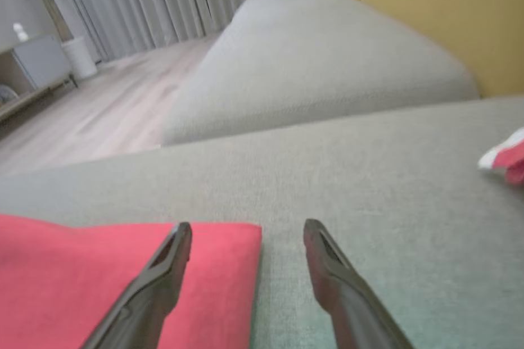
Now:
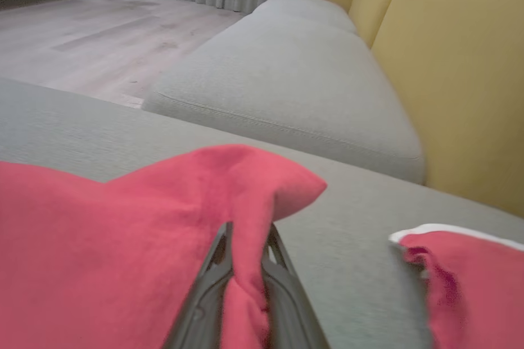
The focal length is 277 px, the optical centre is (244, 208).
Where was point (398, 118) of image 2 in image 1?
[422, 46]
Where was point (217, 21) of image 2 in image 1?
[204, 47]
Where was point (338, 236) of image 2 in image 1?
[412, 186]
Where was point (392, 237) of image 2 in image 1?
[481, 163]
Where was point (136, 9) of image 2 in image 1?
[132, 71]
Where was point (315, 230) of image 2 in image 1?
[382, 190]
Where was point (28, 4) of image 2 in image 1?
[46, 107]
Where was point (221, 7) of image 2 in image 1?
[203, 34]
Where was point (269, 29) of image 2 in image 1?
[252, 27]
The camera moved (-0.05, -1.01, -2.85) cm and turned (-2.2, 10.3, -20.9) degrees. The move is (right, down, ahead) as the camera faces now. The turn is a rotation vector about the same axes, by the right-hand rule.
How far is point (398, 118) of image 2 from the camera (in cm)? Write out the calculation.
Match in image 1: (422, 46)
Lens distortion: small
Without the rotation = (422, 46) rotated by (2.2, -10.3, 20.9) degrees = (403, 110)
Parallax in y = 110 - 118 = -8 px, too small to triangulate
Depth by eye: about 55.7 cm
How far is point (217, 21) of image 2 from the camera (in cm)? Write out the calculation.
Match in image 1: (204, 47)
Lens distortion: small
Without the rotation = (204, 47) rotated by (2.2, -10.3, 20.9) degrees = (217, 16)
Parallax in y = 16 - 21 = -5 px, too small to triangulate
Depth by eye: about 253.7 cm
